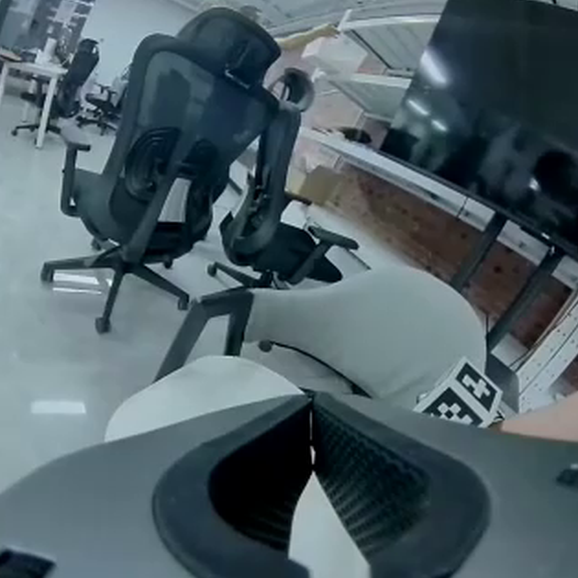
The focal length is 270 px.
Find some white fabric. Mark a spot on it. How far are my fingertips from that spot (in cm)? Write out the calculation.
Where the fingertips would meet: pixel (330, 392), depth ≈ 11.0 cm
White fabric: pixel (393, 327), depth ≈ 52.8 cm
Ahead = object depth − fingertip depth = 52.8 − 11.0 = 41.8 cm
Right of the fingertips ≈ 15.5 cm
Down from the fingertips ≈ 7.1 cm
Straight-line distance = √(ahead² + right² + down²) = √(41.8² + 15.5² + 7.1²) = 45.1 cm
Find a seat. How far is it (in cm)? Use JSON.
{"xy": [197, 105], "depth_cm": 73.5}
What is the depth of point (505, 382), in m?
0.678
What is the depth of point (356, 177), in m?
2.276
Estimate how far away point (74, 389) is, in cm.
67.7
